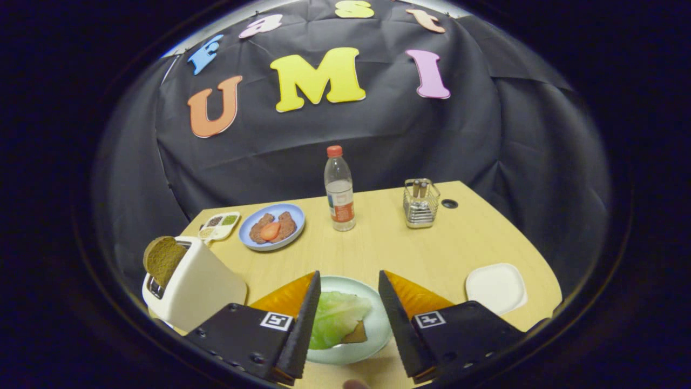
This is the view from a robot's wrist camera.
**Question:** How distant is the blue plate at (272, 227) from pixel (376, 196) (mm)? Tell me briefly.
**Answer:** 344 millimeters

**Question:** What's the depth to the metal basket at (420, 204) (mm)? Tell me briefly.
**Answer:** It's about 389 millimeters away.

**Question:** Quick one: depth of pixel (390, 78) (mm)? Tell me briefly.
**Answer:** Roughly 520 millimeters.

